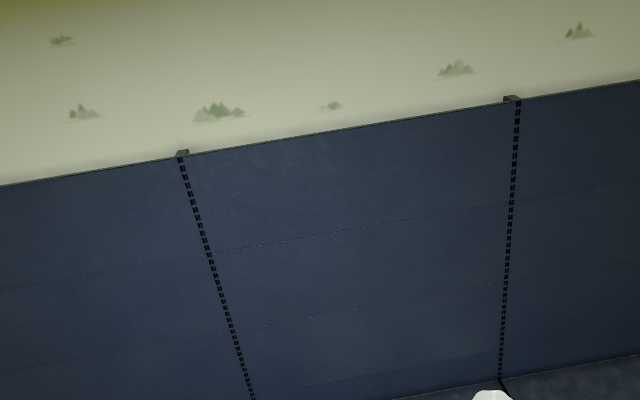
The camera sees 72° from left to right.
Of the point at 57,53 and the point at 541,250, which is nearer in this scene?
the point at 57,53

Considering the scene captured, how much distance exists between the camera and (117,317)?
1.338 m

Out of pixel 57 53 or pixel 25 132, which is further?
pixel 25 132

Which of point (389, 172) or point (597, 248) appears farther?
point (597, 248)

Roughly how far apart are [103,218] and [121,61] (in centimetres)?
41.8

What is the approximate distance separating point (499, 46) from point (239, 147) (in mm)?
728

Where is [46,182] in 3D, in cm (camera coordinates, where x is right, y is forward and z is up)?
(-70.2, 112.6, 4.5)

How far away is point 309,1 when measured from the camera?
41.44 inches

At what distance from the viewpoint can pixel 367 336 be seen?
147.7 centimetres

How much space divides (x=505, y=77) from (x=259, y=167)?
706 mm

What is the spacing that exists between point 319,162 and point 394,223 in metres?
0.299

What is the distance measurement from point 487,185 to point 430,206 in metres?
0.172

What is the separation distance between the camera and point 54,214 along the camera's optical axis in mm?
1168

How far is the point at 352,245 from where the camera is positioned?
4.288 ft

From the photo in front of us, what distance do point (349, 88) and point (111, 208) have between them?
2.333ft

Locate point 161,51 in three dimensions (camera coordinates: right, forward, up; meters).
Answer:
(-0.386, 1.069, 0.362)

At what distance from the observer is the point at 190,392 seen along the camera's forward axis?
1.510 metres

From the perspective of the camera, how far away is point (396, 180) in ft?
4.018

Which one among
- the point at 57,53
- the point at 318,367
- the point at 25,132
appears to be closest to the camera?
the point at 57,53

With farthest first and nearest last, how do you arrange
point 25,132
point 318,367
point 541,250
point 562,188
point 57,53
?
point 318,367 > point 541,250 > point 562,188 > point 25,132 > point 57,53

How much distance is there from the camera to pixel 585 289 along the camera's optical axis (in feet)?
4.859

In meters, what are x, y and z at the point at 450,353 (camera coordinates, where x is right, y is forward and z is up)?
(0.462, 1.553, -0.543)

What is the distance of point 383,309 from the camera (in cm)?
143.1
